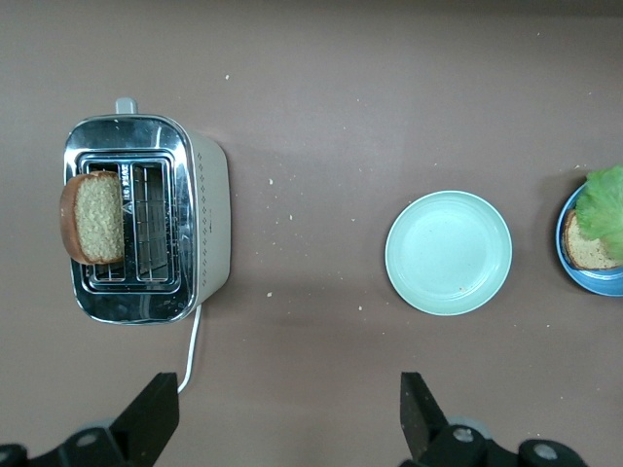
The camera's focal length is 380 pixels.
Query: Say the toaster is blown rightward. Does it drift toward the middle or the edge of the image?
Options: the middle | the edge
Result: the middle
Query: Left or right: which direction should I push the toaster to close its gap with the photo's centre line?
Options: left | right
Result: right
